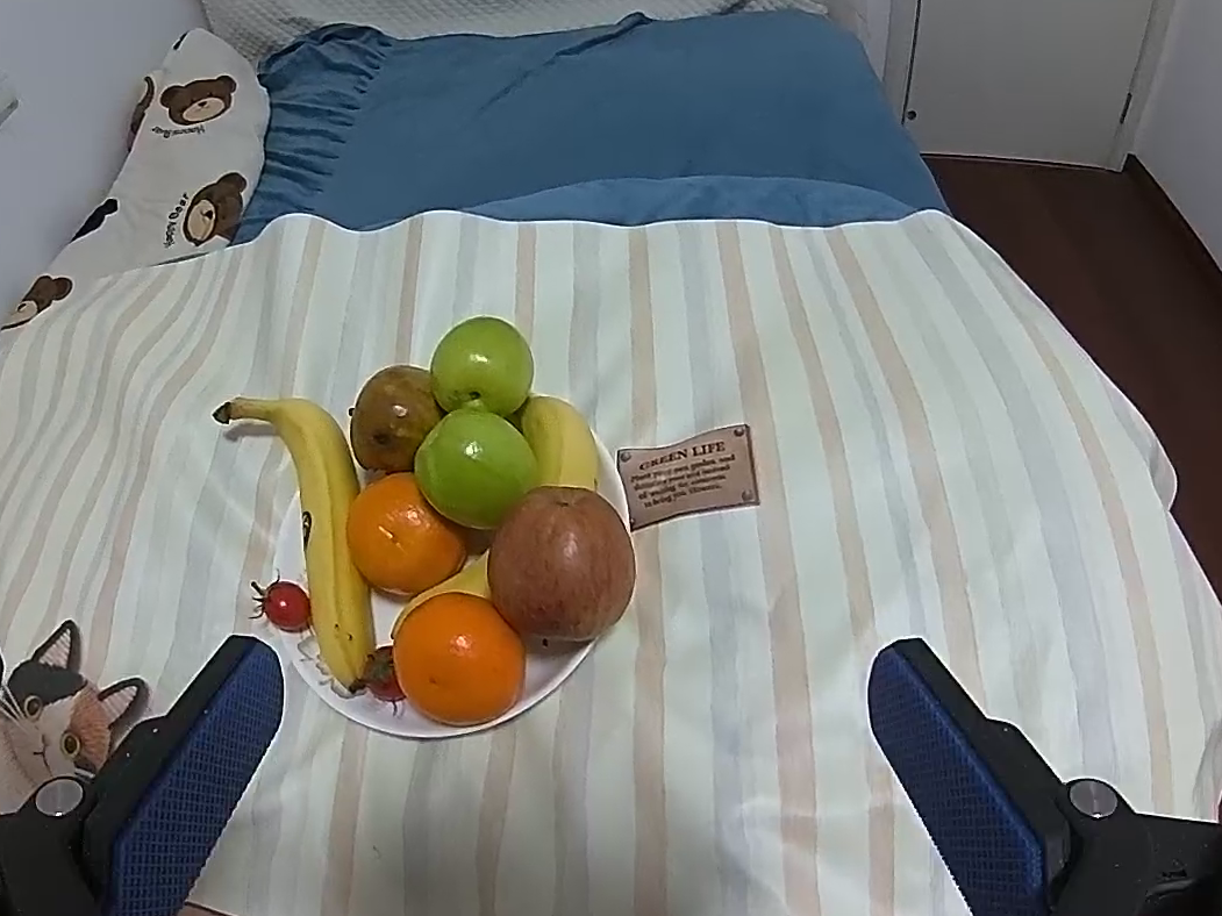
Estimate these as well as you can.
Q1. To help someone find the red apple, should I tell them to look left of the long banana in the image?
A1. No

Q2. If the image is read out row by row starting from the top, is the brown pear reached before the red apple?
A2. Yes

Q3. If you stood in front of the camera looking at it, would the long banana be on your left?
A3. No

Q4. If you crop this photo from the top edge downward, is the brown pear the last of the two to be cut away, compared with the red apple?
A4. No

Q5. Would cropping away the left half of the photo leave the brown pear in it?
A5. No

